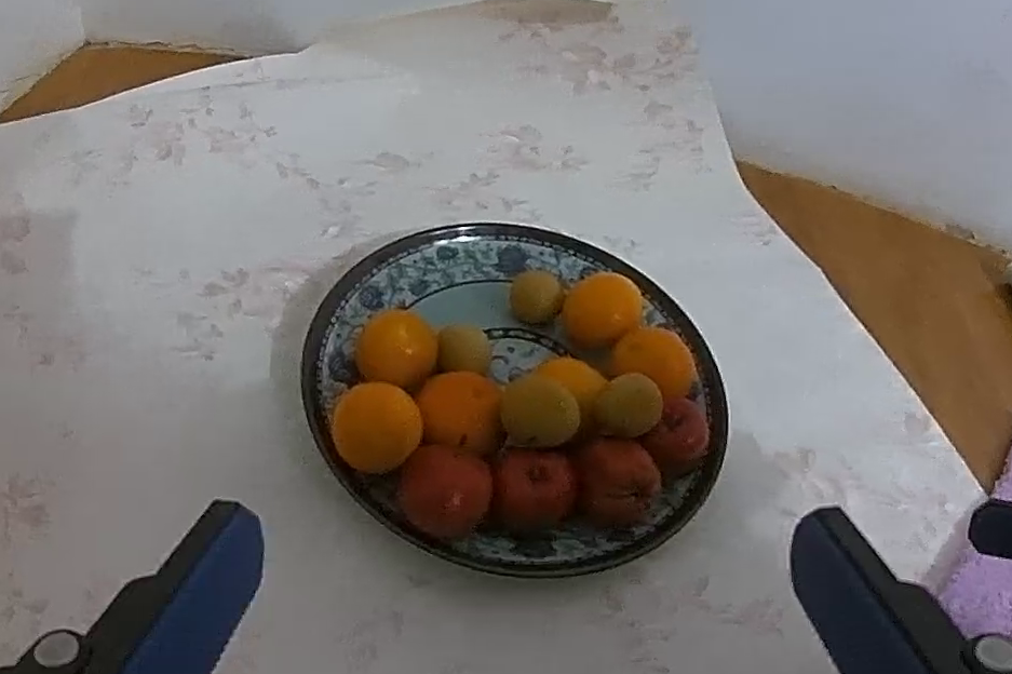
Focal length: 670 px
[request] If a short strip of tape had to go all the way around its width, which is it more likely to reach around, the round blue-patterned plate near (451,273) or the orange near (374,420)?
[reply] the orange
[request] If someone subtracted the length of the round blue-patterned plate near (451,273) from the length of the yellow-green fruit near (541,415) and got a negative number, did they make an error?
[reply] no
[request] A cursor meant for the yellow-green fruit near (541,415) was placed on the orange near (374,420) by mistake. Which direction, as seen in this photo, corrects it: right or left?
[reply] right
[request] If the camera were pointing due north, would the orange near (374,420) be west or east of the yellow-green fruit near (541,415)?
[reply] west
